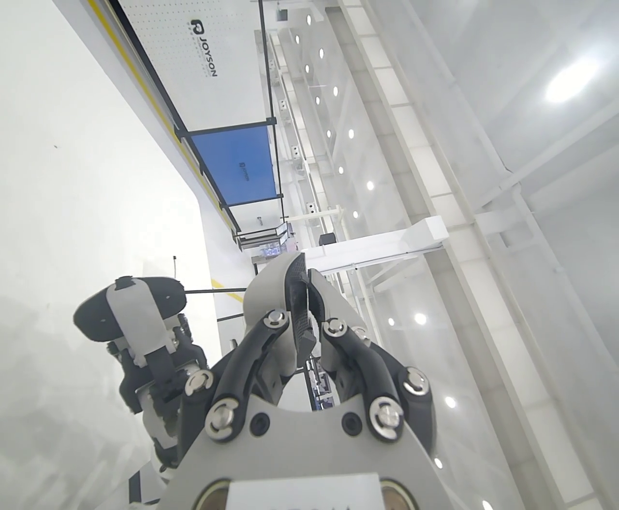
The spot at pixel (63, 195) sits 0.24 m from the camera.
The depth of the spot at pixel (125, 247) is 0.34 m.
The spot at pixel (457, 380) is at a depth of 2.76 m.
